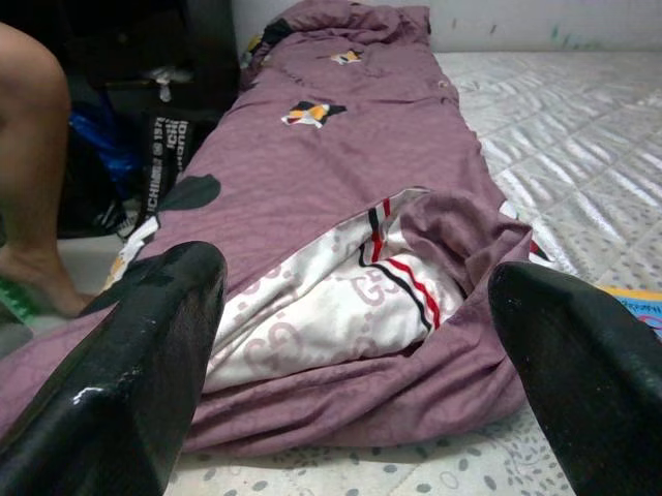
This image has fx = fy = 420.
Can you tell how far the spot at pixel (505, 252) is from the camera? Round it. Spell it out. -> twenty-six centimetres
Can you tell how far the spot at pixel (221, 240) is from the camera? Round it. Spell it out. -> forty-one centimetres
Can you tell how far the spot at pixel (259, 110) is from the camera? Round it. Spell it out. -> seventy-seven centimetres
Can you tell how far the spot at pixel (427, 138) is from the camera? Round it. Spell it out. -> sixty-one centimetres
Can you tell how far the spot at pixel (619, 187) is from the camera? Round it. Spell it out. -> fifty-four centimetres
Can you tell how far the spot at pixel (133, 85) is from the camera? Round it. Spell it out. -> one hundred four centimetres
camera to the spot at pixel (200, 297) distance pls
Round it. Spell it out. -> eight centimetres
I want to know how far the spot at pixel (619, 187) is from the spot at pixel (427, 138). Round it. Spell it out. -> twenty-five centimetres
